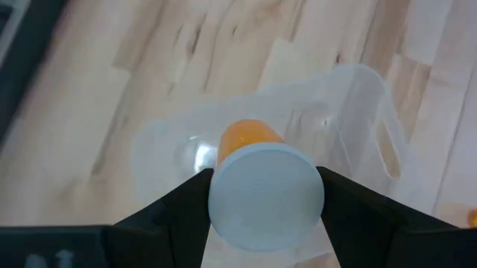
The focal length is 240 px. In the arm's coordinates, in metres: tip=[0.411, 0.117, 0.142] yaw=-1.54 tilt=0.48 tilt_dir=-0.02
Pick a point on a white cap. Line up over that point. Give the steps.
White cap: pixel (267, 192)
Where the gripper would land: (263, 178)
Gap right in the picture ≈ -0.001 m
Gap up in the picture ≈ -0.004 m
Picture right, in the arm's axes = (cos(yaw), sin(yaw)) = (cos(-1.54), sin(-1.54)) = (0.031, -1.000)
Picture up, in the arm's axes = (-sin(yaw), cos(yaw)) = (1.000, 0.031)
Move = gap right · picture right + gap up · picture up = -0.001 · (0.031, -1.000) + (-0.004) · (1.000, 0.031) = (-0.004, 0.001) m
Target = tip + move = (0.411, 0.117) + (-0.004, 0.001) = (0.407, 0.118) m
Distance to move = √((-0.004)² + 0.001²) = 0.004 m
Lined up before the move (within 0.02 m)? 0.004 < 0.02, so yes
